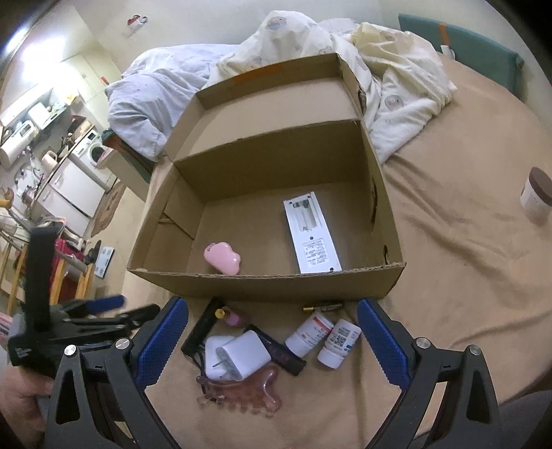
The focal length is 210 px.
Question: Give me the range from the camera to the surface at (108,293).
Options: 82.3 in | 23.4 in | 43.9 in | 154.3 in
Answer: 43.9 in

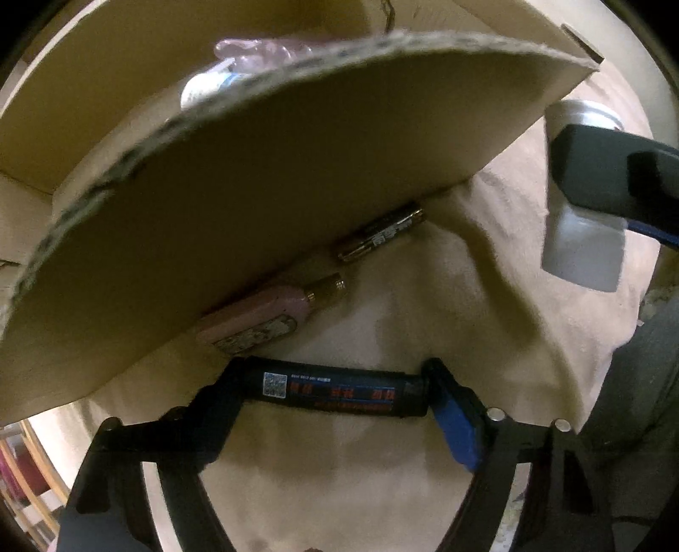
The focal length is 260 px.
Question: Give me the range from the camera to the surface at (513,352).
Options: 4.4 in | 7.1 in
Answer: 4.4 in

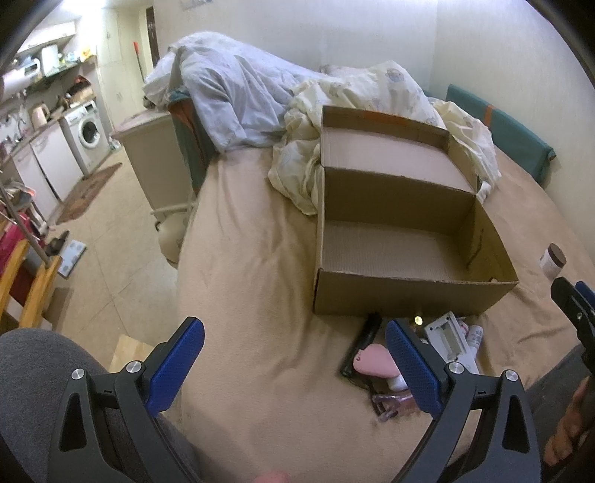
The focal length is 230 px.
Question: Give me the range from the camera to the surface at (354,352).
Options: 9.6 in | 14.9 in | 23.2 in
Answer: 9.6 in

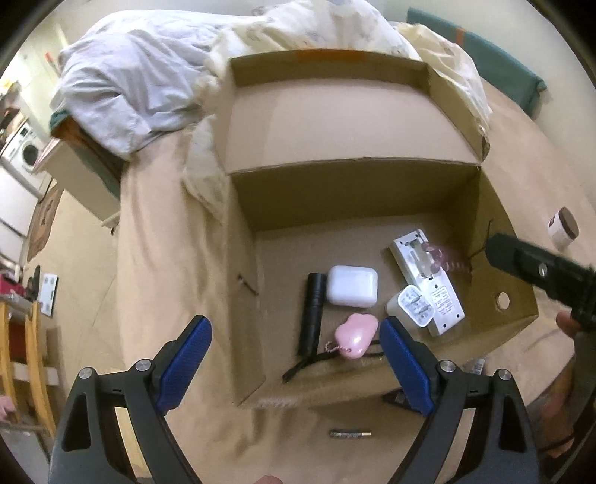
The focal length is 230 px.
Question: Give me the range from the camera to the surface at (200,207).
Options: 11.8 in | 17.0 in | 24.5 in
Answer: 11.8 in

